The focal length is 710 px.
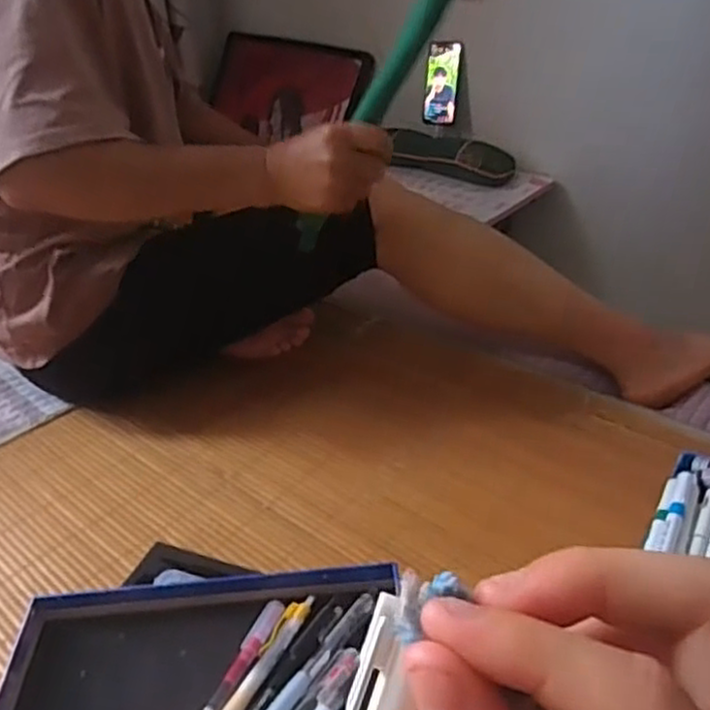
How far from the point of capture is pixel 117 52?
69.6 centimetres

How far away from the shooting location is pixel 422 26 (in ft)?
1.971

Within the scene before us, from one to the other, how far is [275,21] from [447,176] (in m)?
0.709

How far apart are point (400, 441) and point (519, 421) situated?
0.424 feet

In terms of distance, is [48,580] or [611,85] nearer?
[48,580]

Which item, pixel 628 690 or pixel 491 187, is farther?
pixel 491 187

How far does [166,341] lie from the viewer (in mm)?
903

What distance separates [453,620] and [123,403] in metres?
0.811

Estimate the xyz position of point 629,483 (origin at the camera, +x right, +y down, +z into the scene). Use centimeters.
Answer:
(24.9, 11.7, 64.9)

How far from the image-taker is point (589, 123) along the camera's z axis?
59.29 inches

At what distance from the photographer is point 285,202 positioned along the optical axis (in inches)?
25.81

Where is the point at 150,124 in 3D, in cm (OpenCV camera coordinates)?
(-21.3, -24.1, 74.7)

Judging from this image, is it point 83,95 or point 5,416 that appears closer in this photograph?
point 83,95

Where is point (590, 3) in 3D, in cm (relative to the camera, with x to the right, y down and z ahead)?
(45.8, -68.4, 139.1)

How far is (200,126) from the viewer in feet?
3.518

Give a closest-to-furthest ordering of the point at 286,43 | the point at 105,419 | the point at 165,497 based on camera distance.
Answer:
the point at 165,497
the point at 105,419
the point at 286,43

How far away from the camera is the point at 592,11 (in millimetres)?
1397

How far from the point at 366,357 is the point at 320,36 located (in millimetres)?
1177

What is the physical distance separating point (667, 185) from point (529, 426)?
1.000 meters

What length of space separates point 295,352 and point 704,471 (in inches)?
19.08

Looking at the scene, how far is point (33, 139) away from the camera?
60.6 centimetres

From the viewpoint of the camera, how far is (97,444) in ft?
2.600

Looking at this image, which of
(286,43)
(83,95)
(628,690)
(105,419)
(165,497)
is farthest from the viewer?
(286,43)
